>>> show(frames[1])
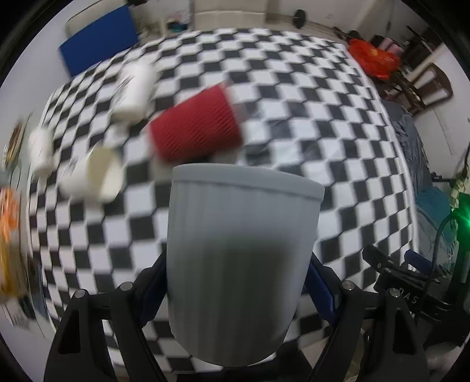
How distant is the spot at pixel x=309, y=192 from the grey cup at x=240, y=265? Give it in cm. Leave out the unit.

4.1

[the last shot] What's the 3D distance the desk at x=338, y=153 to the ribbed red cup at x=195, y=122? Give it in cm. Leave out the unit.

21.7

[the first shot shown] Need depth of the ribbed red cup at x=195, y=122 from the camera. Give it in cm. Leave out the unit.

16.6

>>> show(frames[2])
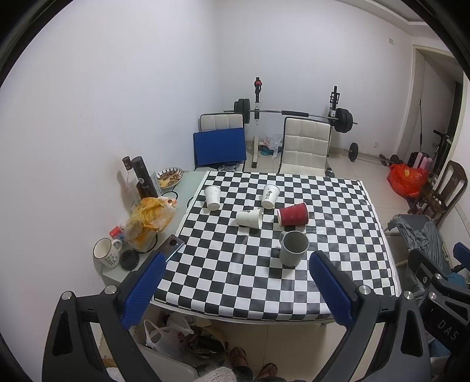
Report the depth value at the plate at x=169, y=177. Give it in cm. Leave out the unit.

94.7

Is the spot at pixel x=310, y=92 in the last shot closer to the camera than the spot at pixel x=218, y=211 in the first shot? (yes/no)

No

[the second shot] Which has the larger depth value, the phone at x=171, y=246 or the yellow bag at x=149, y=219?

phone

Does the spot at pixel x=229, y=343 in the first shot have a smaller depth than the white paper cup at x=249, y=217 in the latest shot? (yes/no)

Yes

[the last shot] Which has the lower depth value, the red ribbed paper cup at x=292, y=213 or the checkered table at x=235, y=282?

checkered table

